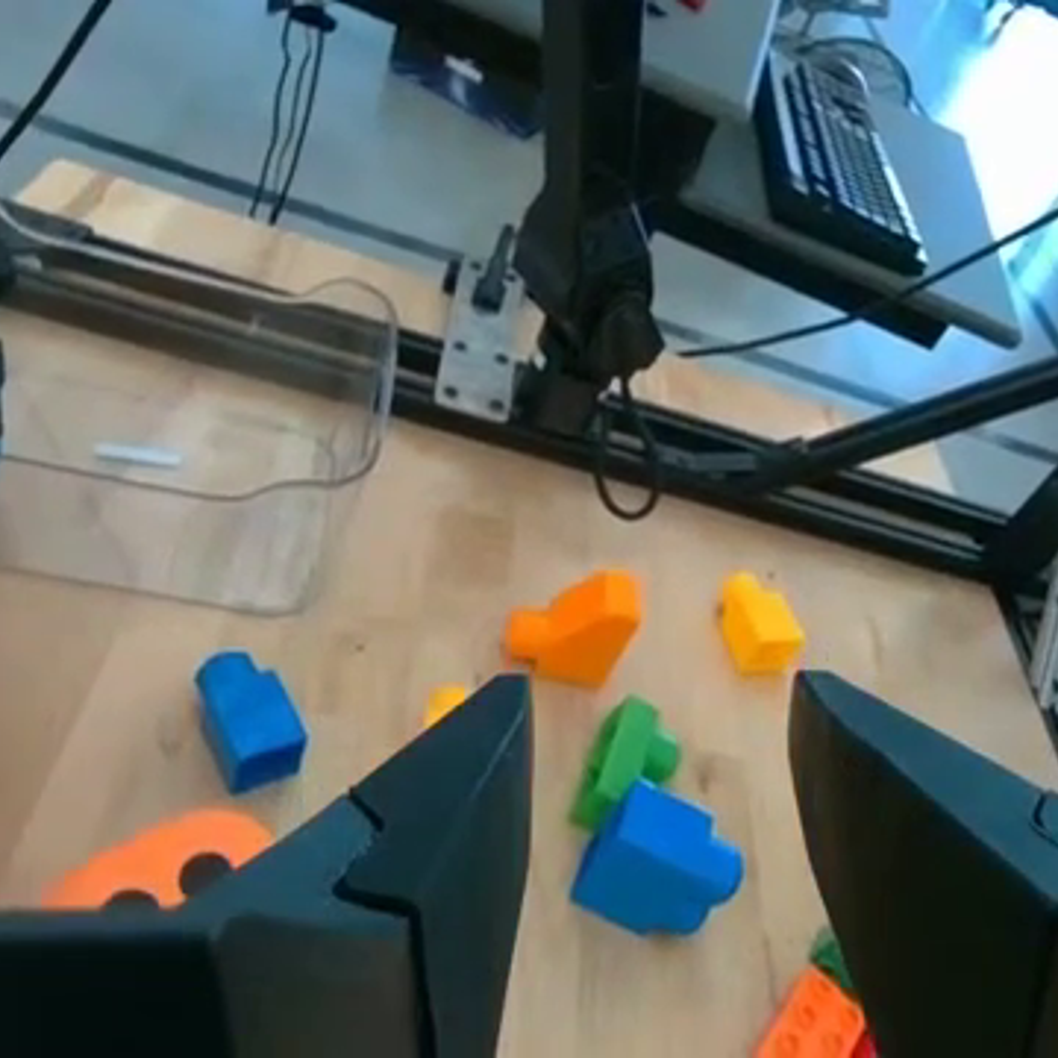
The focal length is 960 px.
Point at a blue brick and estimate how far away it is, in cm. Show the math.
Location: (254, 736)
Endpoints: (221, 652), (274, 780)
Size in the image = √((274 − 221)² + (780 − 652)²) = 139 px
Real size ≈ 6.1 cm
Distance = focal length × real size ÷ size in the image = 960 × 6.1 ÷ 139 = 42.1 cm
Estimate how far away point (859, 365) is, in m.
2.750
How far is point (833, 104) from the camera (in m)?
1.086
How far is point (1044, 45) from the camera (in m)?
4.650
